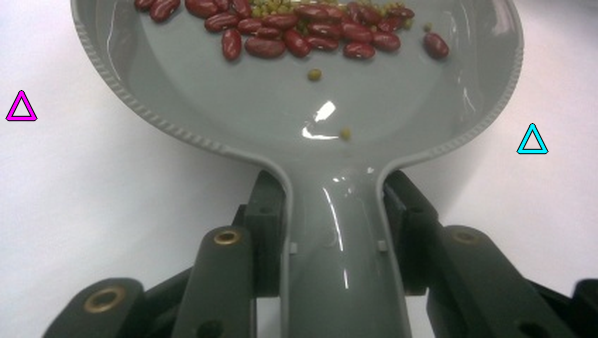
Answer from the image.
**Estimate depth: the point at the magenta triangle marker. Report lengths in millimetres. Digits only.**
156

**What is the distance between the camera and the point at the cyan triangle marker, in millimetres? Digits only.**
190

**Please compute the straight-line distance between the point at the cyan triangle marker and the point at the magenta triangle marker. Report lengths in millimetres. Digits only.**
291

